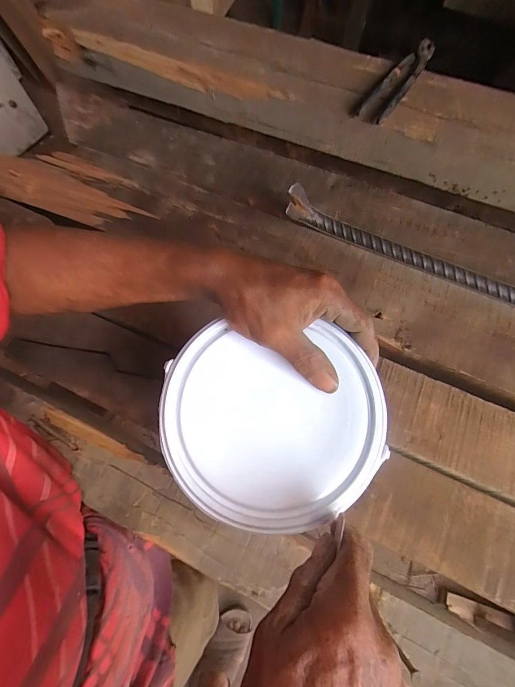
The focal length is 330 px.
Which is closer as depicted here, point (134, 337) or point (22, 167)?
point (134, 337)

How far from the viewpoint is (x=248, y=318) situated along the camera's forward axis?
0.26 m

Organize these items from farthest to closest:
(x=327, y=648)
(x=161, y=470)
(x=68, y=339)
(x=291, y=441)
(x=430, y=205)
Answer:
(x=430, y=205) > (x=68, y=339) > (x=161, y=470) > (x=291, y=441) > (x=327, y=648)

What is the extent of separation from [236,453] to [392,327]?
0.34 m

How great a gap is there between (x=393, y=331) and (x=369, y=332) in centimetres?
25.1

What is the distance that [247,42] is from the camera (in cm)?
52.6

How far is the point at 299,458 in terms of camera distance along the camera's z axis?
254 mm

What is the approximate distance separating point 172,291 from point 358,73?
497 millimetres

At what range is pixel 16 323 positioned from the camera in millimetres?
480

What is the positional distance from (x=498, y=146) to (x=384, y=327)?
29.8 centimetres

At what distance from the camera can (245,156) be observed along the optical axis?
1.998 ft

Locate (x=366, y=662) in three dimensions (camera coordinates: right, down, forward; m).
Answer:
(0.051, 0.150, 0.154)

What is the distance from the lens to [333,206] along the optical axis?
572mm

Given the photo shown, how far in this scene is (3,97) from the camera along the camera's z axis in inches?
53.98

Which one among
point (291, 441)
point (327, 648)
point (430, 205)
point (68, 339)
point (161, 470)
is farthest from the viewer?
point (430, 205)

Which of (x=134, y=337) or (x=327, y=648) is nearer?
(x=327, y=648)

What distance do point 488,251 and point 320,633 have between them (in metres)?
0.60

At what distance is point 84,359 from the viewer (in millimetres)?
481

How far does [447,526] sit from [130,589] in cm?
37.7

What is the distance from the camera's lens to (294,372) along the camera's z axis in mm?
273

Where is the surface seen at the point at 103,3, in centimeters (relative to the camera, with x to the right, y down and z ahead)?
(-27.1, -59.7, 57.7)

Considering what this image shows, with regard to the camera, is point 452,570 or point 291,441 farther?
point 452,570

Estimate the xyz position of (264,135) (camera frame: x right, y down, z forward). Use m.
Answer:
(0.012, -0.367, 0.581)
